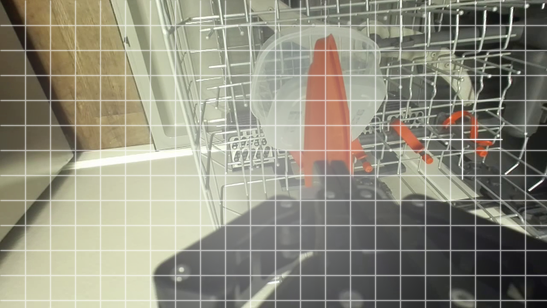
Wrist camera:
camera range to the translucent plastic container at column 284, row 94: 13.2in.
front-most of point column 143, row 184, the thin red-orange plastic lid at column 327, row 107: The thin red-orange plastic lid at column 327, row 107.
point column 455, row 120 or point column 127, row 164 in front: Point column 455, row 120.
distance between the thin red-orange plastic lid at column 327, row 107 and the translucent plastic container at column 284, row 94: 6.3in.
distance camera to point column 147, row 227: 27.4in.
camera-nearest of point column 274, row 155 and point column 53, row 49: Point column 274, row 155.
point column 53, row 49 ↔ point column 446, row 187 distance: 40.6in.
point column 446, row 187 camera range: 21.9in.
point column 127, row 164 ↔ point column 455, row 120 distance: 33.6in.
